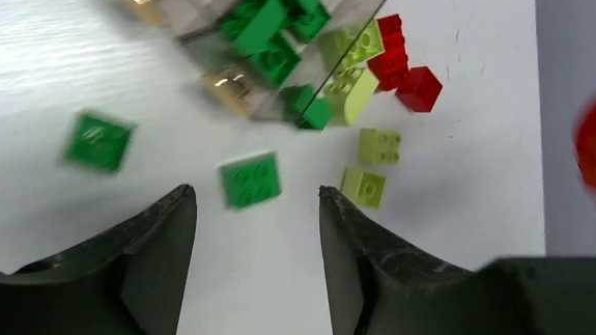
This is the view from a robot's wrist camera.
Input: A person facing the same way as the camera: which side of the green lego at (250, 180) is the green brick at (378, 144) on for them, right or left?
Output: right
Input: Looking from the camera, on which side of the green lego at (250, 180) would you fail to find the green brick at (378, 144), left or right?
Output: left
